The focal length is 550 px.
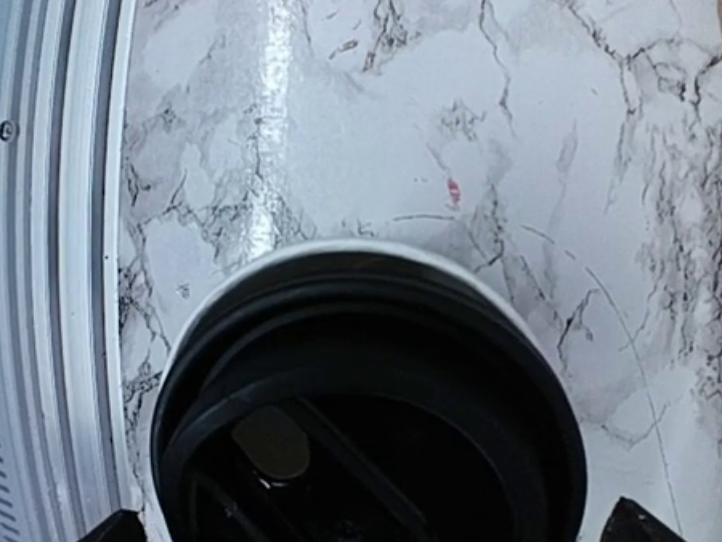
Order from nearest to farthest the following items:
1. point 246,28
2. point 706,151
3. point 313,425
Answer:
point 313,425 → point 706,151 → point 246,28

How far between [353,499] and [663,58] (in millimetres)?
192

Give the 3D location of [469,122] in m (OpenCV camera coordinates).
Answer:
(0.040, -0.055, 0.200)

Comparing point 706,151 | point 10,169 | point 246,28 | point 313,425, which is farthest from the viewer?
point 10,169

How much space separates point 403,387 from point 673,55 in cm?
18.2

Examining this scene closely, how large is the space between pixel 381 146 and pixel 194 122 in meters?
0.08

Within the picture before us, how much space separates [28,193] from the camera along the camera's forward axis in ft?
0.80

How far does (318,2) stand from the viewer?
0.665 feet

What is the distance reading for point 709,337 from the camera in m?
0.19

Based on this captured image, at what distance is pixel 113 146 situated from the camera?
0.23 metres

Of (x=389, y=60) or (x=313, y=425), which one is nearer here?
(x=313, y=425)

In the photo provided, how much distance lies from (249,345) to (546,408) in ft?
0.17

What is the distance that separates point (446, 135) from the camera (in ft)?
0.66

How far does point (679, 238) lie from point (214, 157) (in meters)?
0.19

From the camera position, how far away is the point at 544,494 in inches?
3.30

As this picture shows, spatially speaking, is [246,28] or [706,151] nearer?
[706,151]

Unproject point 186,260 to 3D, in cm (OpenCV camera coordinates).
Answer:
(-7.4, -0.4, 22.9)

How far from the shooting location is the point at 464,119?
20.0 cm

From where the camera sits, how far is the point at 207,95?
0.22m

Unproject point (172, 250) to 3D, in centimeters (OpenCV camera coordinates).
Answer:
(-8.1, -0.9, 22.9)

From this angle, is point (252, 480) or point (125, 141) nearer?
point (252, 480)

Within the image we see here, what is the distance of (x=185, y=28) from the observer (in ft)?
0.70
